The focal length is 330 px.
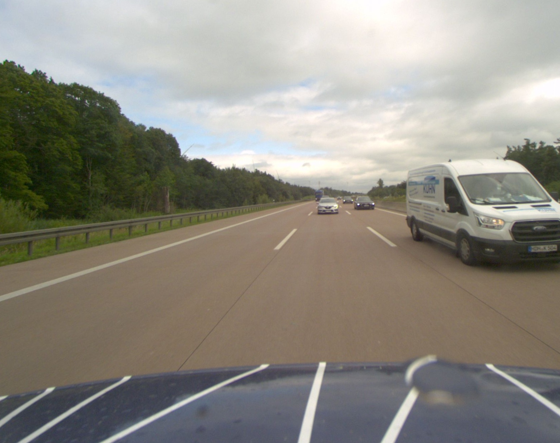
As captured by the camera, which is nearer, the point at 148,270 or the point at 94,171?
the point at 148,270

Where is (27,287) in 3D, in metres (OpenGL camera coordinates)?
(-5.01, -1.31, -7.51)

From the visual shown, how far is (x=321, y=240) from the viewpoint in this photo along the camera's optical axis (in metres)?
12.3

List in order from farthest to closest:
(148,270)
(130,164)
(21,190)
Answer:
(130,164)
(21,190)
(148,270)

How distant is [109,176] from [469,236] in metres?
73.2

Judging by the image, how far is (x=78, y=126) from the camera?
6555 cm

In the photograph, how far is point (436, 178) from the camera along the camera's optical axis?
35.3 feet

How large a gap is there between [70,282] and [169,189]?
79.8 m

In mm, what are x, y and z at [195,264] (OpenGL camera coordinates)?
(-2059, -1095, -8876)

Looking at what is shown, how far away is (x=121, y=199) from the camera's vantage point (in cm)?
7403

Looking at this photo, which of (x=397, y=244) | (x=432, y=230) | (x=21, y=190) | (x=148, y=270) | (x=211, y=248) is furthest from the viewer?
(x=21, y=190)

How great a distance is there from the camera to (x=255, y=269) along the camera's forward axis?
25.7 feet

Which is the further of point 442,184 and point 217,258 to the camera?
point 442,184

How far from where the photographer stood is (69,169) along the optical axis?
5632cm

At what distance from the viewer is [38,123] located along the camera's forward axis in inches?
2243

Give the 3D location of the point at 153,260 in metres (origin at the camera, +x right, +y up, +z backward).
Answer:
(-3.49, -1.07, -10.00)

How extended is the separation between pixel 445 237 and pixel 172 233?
1287 cm

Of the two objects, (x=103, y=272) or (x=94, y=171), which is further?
(x=94, y=171)

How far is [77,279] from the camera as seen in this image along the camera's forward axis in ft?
26.2

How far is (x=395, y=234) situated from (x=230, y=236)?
713 centimetres

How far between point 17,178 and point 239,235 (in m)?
25.5

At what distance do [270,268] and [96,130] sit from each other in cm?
6922

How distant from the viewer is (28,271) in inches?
364
